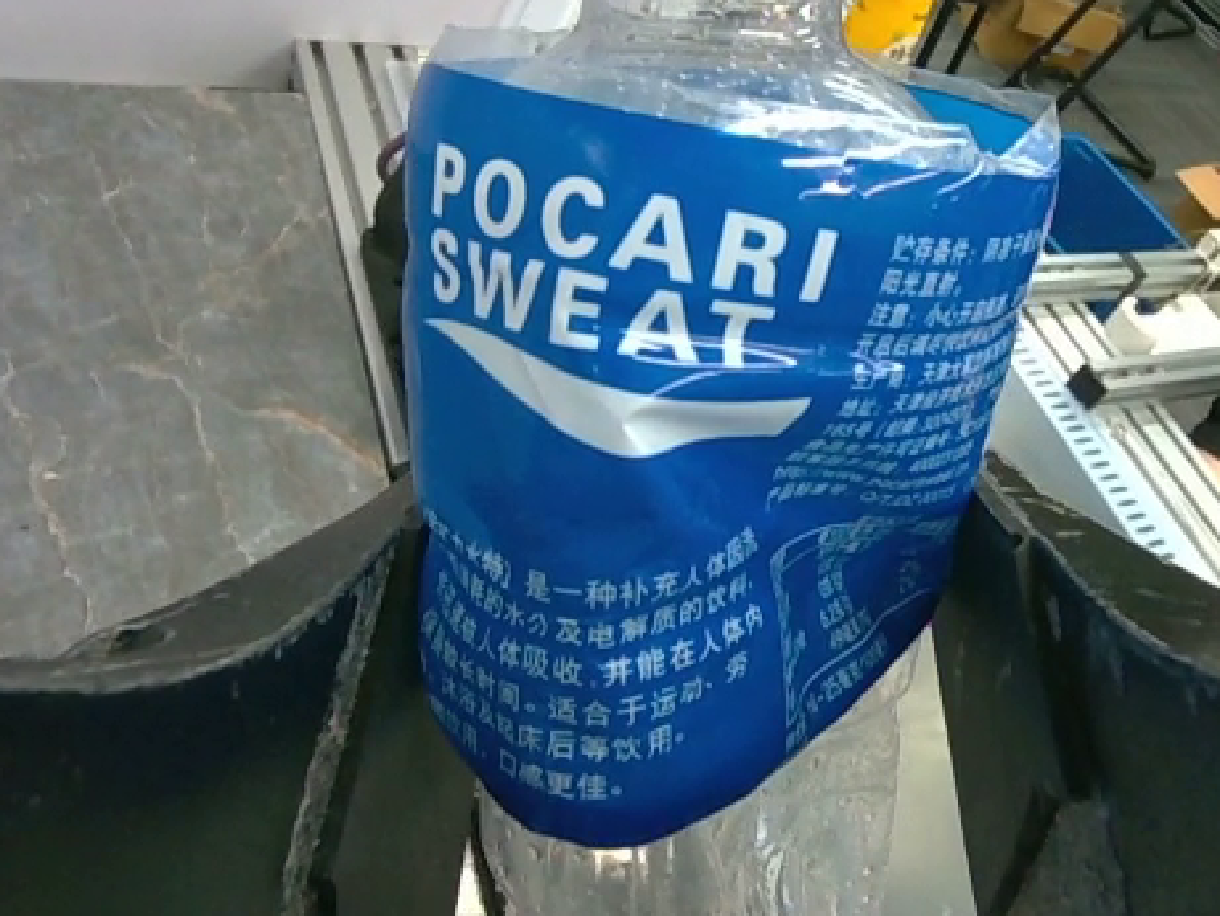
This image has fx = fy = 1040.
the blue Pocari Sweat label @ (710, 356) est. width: 53mm
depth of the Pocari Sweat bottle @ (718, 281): 78mm
